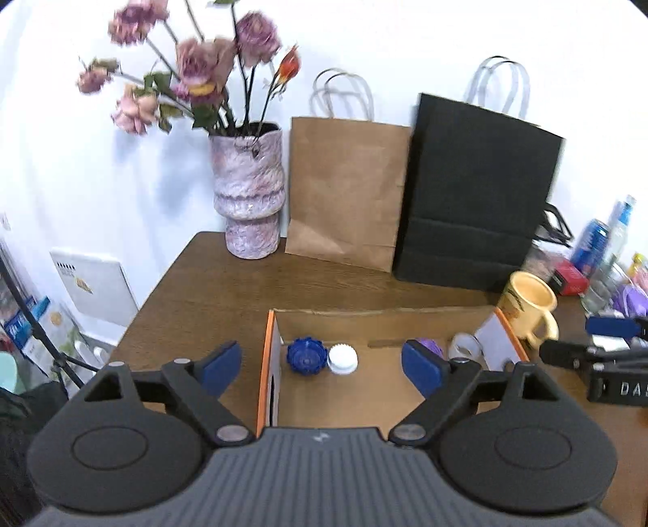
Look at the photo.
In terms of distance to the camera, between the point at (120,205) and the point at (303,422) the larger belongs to the point at (120,205).
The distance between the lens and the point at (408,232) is 494 millimetres.
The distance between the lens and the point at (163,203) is 646 millimetres.
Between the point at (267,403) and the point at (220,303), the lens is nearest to the point at (267,403).
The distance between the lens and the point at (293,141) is 499 millimetres.
